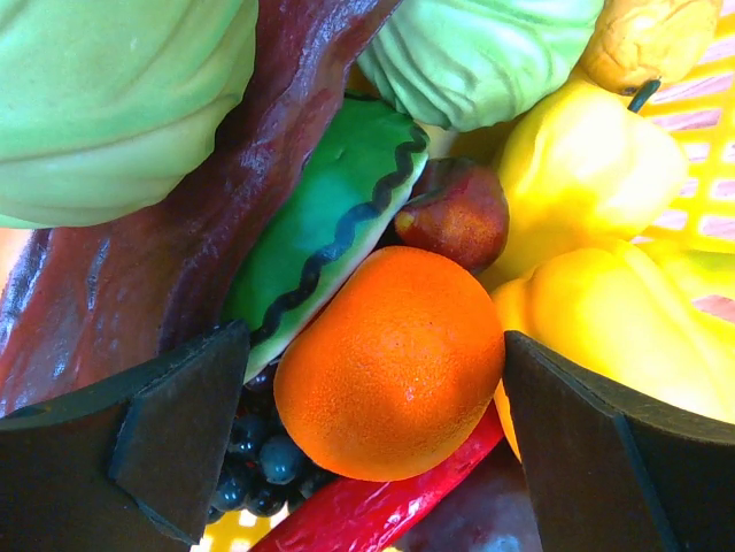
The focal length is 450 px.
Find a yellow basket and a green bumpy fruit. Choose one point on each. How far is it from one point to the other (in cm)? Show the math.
Yellow basket: pixel (695, 108), depth ≈ 19.0 cm
Green bumpy fruit: pixel (463, 66), depth ≈ 14.3 cm
Difference in the image plane ≈ 11.0 cm
Depth difference = 19.0 − 14.3 = 4.7 cm
Total distance = √(difference in the image plane² + depth difference²) = √(11.0² + 4.7²) = 12.0 cm
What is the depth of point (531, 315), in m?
0.143
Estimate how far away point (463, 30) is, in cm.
13.7
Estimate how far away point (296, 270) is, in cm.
13.7
